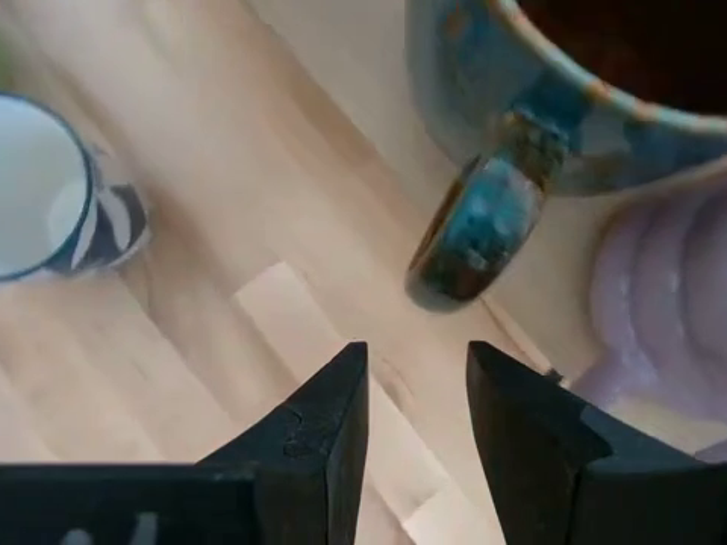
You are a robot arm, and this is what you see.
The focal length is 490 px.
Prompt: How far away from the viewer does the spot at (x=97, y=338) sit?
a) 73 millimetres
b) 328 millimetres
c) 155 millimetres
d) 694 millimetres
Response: b

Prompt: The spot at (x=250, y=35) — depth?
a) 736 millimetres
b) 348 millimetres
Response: b

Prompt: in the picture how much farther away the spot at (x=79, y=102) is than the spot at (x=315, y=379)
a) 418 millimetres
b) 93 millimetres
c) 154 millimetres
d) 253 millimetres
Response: d

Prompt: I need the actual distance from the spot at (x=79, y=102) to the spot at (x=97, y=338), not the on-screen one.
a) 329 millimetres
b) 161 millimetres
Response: b

